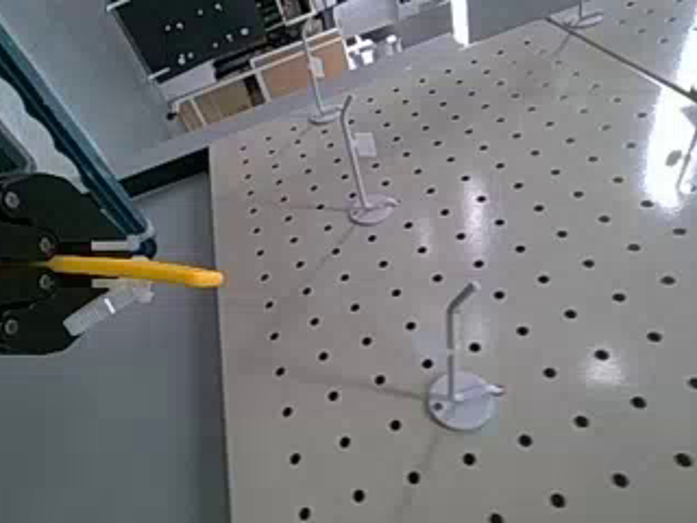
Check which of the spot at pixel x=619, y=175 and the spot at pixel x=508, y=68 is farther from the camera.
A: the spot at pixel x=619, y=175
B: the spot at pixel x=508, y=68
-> B
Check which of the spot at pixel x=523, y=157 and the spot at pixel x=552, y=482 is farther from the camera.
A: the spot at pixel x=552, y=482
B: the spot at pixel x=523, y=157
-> B
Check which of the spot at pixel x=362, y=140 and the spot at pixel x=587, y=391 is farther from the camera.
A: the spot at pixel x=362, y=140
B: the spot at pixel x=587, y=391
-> A
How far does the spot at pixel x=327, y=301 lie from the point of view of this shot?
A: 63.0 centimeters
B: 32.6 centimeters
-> B
